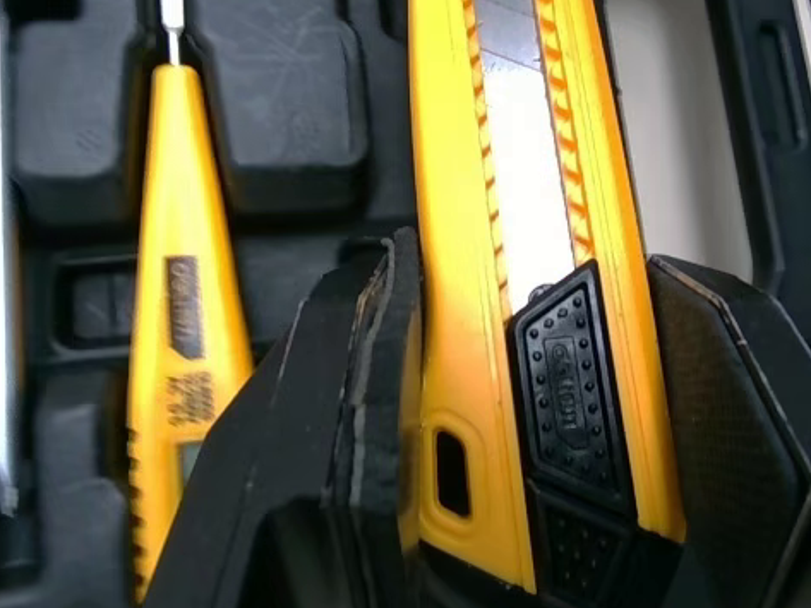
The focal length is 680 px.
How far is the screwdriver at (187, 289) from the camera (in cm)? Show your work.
Physical span ~ 1.4 cm
Edge pixels: (138, 287), (239, 293)
Span in the image = sqrt((239 - 138)**2 + (293 - 287)**2) = 101 px
Distance from the camera = focal length * physical span / span in the image = 680 * 1.4 / 101 = 9.4 cm
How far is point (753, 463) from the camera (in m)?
0.065
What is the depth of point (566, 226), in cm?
9.1
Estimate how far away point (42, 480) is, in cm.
8.7
